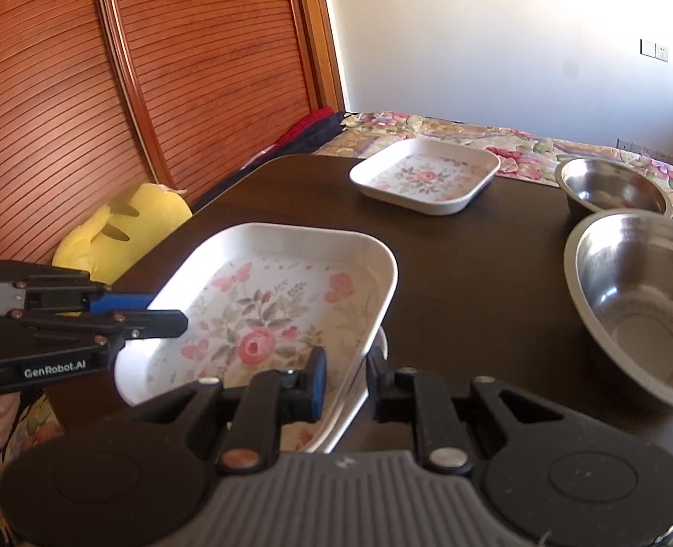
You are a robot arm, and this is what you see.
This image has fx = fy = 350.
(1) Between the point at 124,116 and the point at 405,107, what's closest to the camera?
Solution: The point at 124,116 is in front.
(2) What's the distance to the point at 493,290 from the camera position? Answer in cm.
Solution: 24.8 cm, roughly.
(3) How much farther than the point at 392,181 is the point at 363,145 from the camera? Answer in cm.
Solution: That's about 74.0 cm.
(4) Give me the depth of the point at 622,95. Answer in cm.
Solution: Close to 120.5 cm.
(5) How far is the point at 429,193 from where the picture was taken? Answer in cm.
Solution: The depth is 36.2 cm.
